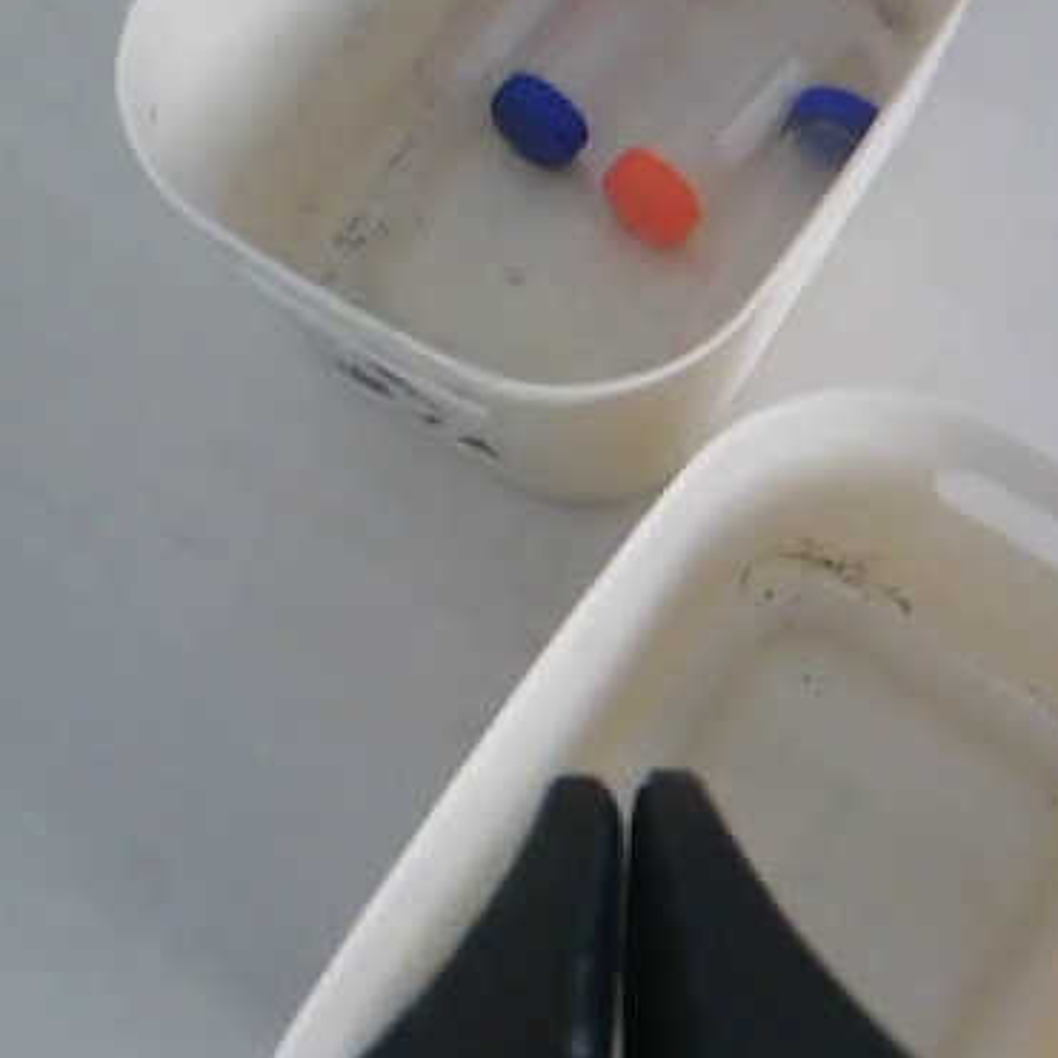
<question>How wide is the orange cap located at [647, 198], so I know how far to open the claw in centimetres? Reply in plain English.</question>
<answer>Maybe 3.6 centimetres.</answer>
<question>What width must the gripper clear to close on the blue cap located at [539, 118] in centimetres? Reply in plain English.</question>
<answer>Looks like 3.6 centimetres.</answer>
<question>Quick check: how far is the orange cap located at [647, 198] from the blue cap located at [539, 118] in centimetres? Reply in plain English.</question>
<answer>Close to 4.8 centimetres.</answer>
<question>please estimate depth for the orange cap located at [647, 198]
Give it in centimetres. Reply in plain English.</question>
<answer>About 47.6 centimetres from the camera.</answer>
